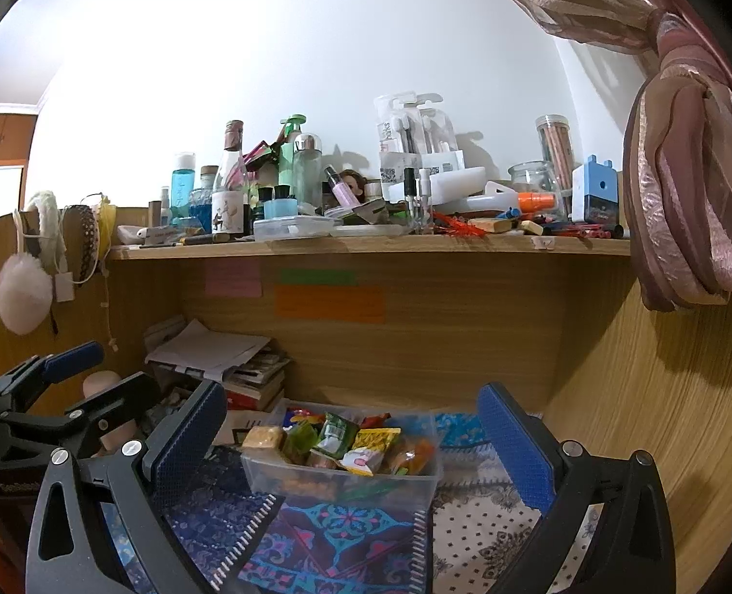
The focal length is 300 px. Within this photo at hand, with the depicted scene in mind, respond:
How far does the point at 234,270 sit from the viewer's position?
21.88 inches

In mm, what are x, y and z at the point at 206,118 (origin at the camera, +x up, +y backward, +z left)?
(405, -515, 352)

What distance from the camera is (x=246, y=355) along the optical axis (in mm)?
485

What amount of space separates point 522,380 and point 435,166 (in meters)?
0.384

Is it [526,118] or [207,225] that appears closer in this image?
[207,225]

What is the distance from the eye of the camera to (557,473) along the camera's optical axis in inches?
2.20

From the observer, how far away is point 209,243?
325mm

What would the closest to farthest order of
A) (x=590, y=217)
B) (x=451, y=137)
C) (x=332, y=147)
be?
(x=590, y=217)
(x=451, y=137)
(x=332, y=147)

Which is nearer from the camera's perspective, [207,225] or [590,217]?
[590,217]

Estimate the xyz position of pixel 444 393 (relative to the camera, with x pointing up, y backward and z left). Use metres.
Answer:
(-0.171, -0.504, -0.142)

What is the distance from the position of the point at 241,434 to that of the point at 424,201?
1.467 ft

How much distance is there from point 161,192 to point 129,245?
0.106 meters

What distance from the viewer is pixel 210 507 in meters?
0.285

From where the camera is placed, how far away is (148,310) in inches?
19.57

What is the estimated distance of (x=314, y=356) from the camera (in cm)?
54.9

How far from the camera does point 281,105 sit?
18.91 inches

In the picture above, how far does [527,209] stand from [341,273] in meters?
0.322
